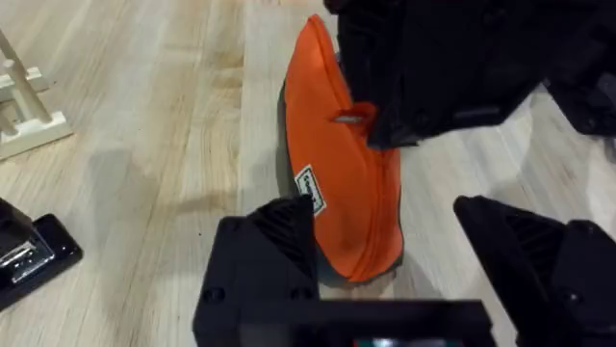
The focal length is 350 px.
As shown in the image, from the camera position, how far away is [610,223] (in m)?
0.330

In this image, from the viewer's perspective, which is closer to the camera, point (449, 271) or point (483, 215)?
point (483, 215)

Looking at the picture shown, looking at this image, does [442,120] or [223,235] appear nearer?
[442,120]

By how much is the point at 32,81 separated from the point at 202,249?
0.744 feet

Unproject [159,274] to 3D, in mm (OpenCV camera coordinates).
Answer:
(-102, 68, 246)

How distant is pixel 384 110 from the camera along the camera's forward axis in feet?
0.488

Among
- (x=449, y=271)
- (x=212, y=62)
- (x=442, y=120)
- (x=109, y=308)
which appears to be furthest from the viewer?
(x=212, y=62)

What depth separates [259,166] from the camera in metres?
0.311

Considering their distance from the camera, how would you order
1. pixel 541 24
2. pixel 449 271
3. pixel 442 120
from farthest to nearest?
pixel 449 271
pixel 442 120
pixel 541 24

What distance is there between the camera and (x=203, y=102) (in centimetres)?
34.8

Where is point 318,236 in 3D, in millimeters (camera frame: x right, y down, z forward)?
(9, 41, 244)

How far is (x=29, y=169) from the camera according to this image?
0.279 m

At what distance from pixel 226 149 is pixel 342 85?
0.433ft

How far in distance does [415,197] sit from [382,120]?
0.596 ft

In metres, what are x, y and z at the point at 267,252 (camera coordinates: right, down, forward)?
(-0.016, 0.031, 0.145)

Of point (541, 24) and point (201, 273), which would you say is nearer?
point (541, 24)

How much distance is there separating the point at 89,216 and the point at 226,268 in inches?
7.20

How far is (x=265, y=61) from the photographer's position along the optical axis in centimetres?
39.8

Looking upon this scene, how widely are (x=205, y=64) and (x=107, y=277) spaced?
239 millimetres

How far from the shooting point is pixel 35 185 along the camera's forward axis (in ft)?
0.891

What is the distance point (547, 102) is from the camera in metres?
0.428

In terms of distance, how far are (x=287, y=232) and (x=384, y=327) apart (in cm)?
6.8

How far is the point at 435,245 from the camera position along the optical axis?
0.290 metres
